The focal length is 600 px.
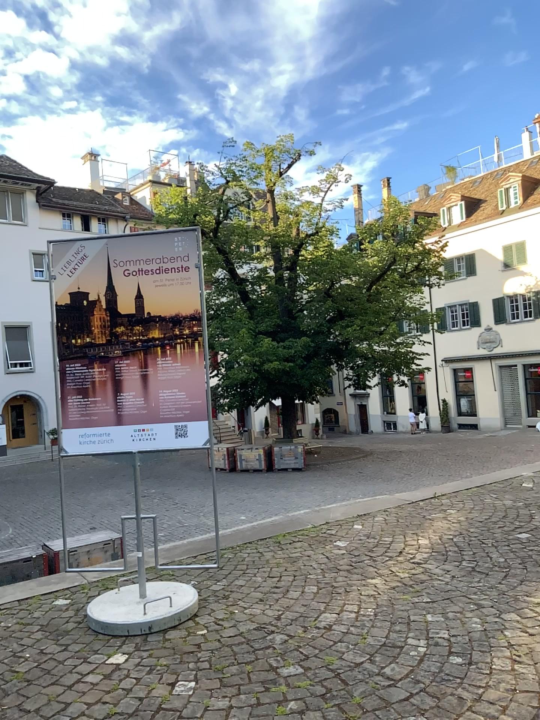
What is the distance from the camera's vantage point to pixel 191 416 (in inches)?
140

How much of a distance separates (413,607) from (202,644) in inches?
46.4

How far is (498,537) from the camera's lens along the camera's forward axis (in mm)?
4543

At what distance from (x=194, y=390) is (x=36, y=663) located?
1.60 meters

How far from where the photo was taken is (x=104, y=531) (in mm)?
4914

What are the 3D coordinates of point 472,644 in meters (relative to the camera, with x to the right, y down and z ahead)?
(0.98, 1.40, 2.88)

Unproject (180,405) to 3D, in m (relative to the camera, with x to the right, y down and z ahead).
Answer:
(-0.53, 0.32, 3.60)

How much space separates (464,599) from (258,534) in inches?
72.3

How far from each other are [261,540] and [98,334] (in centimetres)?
219

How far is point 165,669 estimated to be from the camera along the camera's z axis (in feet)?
9.22

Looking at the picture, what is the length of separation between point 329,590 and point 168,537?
1.53m

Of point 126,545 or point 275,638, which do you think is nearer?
point 275,638

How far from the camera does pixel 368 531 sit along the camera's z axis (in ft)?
15.9

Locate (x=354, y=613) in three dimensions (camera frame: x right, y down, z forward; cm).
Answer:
(47, 144, 332)

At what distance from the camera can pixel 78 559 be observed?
4.40 m

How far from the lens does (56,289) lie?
11.8ft

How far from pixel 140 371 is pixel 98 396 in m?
0.30

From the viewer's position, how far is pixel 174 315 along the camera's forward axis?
3.60 metres

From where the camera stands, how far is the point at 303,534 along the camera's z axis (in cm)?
485
